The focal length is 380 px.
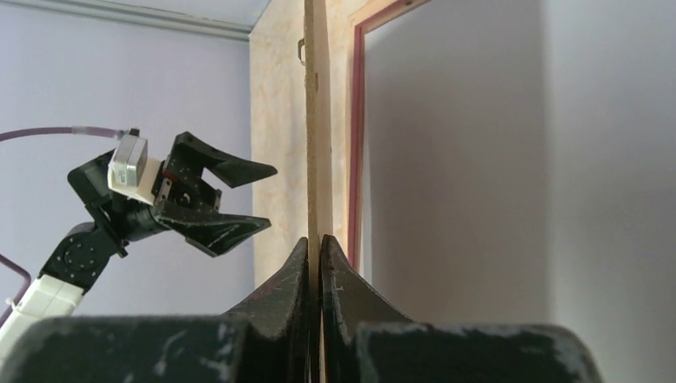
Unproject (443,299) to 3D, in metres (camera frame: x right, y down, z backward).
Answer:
(0.089, 0.091, -0.319)

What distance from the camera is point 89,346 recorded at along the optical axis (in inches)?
1.22

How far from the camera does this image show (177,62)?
850mm

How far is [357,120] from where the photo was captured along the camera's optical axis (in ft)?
1.39

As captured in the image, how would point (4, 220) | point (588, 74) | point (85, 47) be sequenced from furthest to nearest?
point (85, 47), point (4, 220), point (588, 74)

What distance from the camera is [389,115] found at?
1.261ft

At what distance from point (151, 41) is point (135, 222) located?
54.7cm

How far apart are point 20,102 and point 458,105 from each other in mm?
837

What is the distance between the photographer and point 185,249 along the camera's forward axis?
849 mm

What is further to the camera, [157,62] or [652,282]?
[157,62]

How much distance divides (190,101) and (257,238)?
0.35 metres

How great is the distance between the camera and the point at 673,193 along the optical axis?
0.18 m

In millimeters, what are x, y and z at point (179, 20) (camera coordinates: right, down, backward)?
(-356, -384, -830)

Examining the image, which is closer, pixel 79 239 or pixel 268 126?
pixel 79 239

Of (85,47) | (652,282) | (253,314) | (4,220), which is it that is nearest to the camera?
(253,314)

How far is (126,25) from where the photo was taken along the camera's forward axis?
0.80 m

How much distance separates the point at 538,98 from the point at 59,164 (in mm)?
856

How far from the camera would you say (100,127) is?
776mm

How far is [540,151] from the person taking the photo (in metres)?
0.24

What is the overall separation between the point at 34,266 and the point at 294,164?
568mm

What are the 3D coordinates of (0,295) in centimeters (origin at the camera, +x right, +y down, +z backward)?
(-64.5, 19.8, -69.4)

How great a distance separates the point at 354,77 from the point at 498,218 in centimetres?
23.6

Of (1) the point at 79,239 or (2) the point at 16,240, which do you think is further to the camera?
(2) the point at 16,240
